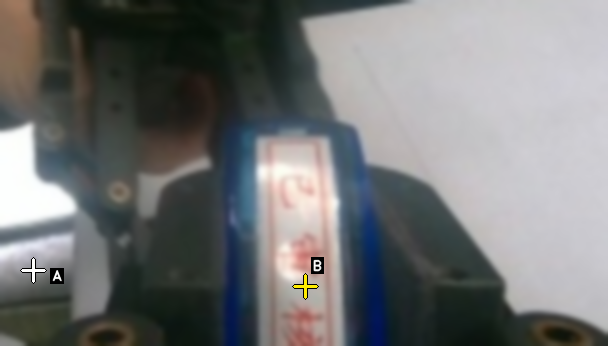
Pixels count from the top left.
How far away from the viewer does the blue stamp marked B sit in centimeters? 8.8 cm.
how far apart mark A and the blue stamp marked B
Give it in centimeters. 123.7 cm.
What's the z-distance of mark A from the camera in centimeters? 121.2 cm.
